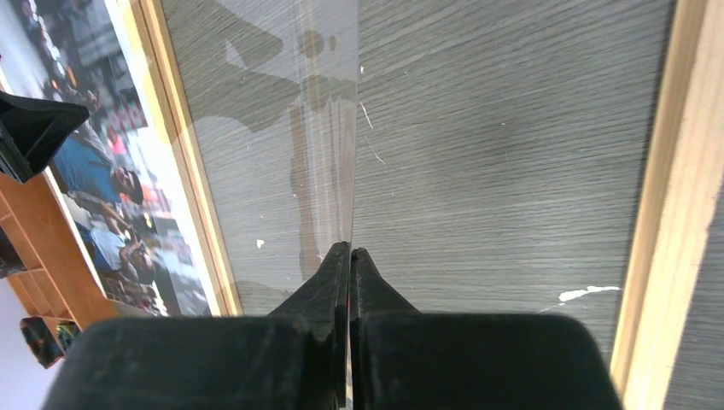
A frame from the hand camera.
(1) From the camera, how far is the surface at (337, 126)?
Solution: 22.5 cm
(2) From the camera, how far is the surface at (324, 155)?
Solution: 23.9 cm
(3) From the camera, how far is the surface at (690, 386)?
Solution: 17.5 cm
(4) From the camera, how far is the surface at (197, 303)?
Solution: 39.6 cm
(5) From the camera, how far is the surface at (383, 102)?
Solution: 20.4 cm
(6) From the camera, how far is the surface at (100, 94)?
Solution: 34.6 cm
